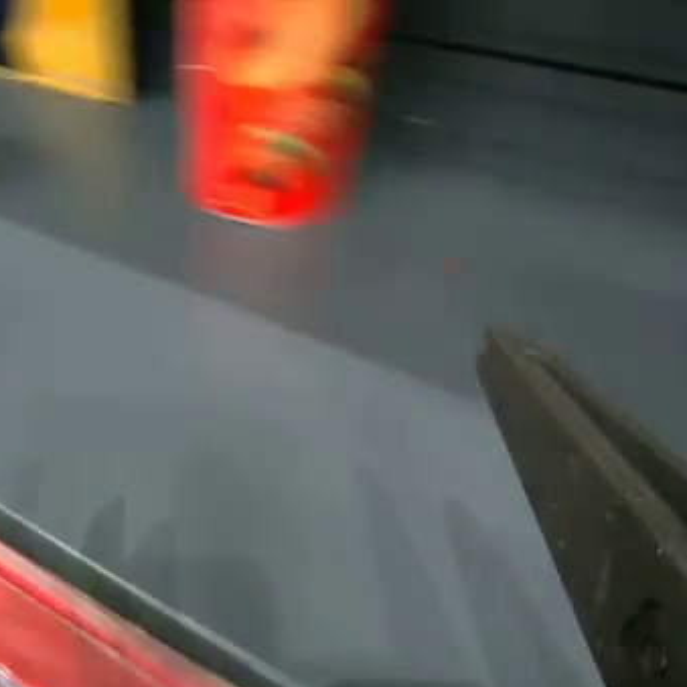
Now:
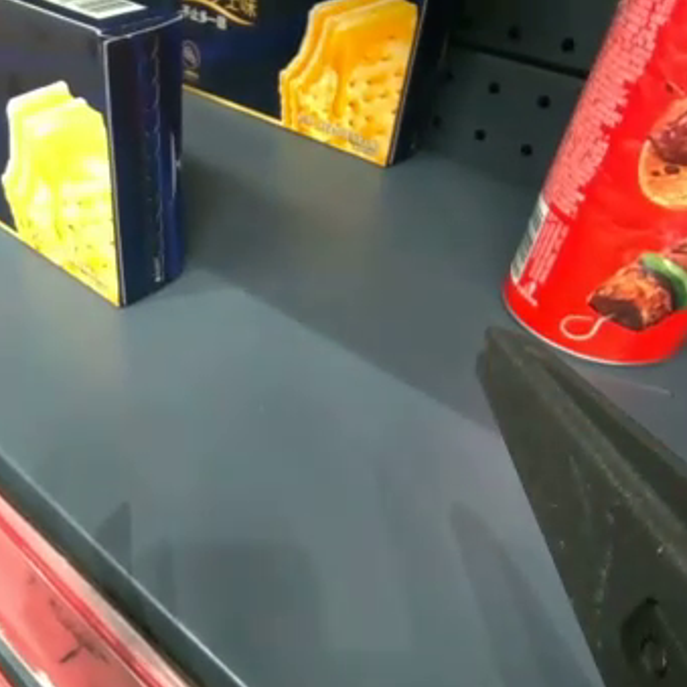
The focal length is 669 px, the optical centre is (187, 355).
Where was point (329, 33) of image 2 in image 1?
out of view
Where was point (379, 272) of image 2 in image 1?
[94, 187]
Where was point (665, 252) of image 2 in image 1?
[269, 126]
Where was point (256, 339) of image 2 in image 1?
out of view
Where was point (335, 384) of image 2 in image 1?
[45, 273]
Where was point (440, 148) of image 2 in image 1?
[164, 89]
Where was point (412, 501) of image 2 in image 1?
[97, 345]
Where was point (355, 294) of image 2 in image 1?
[71, 206]
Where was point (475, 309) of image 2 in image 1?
[169, 204]
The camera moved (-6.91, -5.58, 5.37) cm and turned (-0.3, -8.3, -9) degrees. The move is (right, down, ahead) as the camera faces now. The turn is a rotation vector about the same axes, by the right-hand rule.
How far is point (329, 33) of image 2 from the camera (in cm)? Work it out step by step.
In image 1: out of view, so can't triangulate
Depth ≈ 35.4 cm
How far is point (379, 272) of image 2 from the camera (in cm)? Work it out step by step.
In image 1: (94, 187)
Lens distortion: small
With the camera's turn undone = (94, 187) rotated by (0.3, 8.3, 9) degrees = (219, 180)
Disparity in x = 219 − 379 = -160 px
Pixels from centre = 219 − 187 = 32 px
Depth = (focal length × move right − pixels from centre × move ahead) ÷ disparity = (669 × (-6.91) − 32 × 5.37) ÷ (-160) = (-4622.79 − 171.84) ÷ (-160) = -4794.63 ÷ (-160) = 30.0 cm
